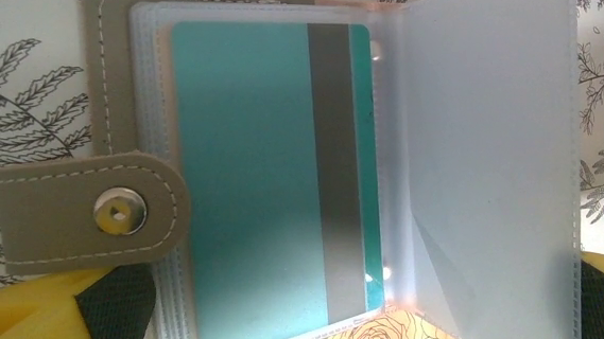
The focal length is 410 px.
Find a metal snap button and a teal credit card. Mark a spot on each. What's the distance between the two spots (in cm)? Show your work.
Metal snap button: pixel (119, 207), depth ≈ 8.1 cm
Teal credit card: pixel (277, 124), depth ≈ 11.1 cm
Gap across the image ≈ 3.1 cm
Depth gap = 11.1 - 8.1 = 3.0 cm
Distance = √(gap across the image² + depth gap²) = √(3.1² + 3.0²) = 4.3 cm
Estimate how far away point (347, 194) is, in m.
0.121
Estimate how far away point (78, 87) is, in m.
0.096
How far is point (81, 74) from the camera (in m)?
0.096
